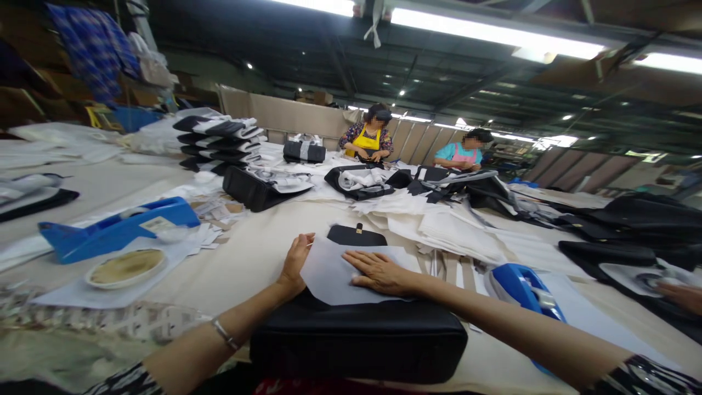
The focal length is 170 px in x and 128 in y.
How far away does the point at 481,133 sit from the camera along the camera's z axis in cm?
158.8

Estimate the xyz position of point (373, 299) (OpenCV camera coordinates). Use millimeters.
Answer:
(36, 229, 285)

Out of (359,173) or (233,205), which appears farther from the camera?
(359,173)

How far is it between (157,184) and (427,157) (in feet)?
11.522

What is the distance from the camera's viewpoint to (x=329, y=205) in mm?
687

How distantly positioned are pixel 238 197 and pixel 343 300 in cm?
57.2

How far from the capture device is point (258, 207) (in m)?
0.578

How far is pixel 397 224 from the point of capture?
57.2 centimetres

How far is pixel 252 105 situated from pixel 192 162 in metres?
2.729

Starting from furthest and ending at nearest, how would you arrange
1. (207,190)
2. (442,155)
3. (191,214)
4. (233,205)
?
1. (442,155)
2. (207,190)
3. (233,205)
4. (191,214)

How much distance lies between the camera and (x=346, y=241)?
48.9 centimetres

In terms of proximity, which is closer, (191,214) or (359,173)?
(191,214)

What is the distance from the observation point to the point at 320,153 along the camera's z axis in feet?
3.717

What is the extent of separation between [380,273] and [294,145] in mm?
1076

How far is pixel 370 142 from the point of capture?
162.5 cm

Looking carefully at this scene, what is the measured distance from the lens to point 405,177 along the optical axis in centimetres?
95.5

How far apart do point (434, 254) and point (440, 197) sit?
1.717 ft

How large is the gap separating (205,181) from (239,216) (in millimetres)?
354

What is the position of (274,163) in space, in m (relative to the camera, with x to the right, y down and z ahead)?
(-0.489, -0.268, 1.077)

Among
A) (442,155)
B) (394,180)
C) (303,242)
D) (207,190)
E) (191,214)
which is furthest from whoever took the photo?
(442,155)

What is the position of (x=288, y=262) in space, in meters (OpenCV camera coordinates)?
(-0.116, 0.161, 0.314)

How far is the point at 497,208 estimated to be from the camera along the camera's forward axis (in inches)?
35.84

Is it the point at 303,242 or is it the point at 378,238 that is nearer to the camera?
the point at 303,242
